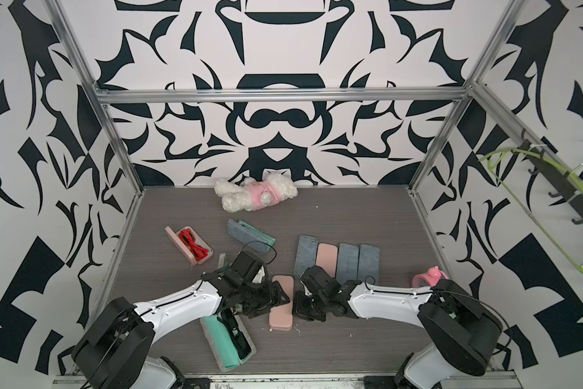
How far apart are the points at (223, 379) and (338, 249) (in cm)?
53.5
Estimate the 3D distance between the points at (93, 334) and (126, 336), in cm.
4.9
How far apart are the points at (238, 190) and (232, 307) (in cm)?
55.3
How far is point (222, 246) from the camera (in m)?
1.028
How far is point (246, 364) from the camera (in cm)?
79.5
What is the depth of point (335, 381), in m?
0.784
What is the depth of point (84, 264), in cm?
91.8
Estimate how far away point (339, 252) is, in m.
0.994
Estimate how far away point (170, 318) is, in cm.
49.0
